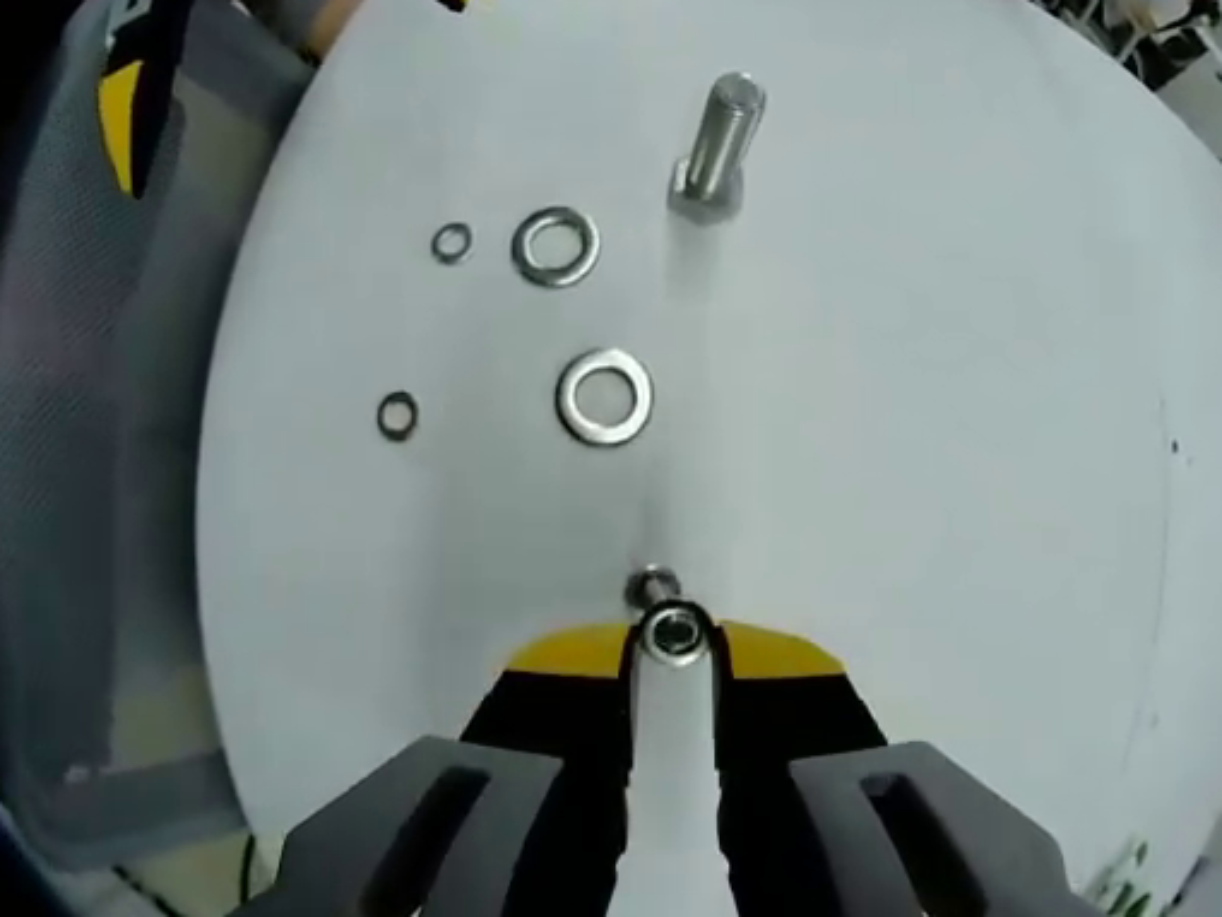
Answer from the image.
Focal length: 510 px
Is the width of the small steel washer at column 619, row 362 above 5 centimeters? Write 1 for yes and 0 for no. 0
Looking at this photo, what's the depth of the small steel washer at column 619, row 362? 18.9 centimeters
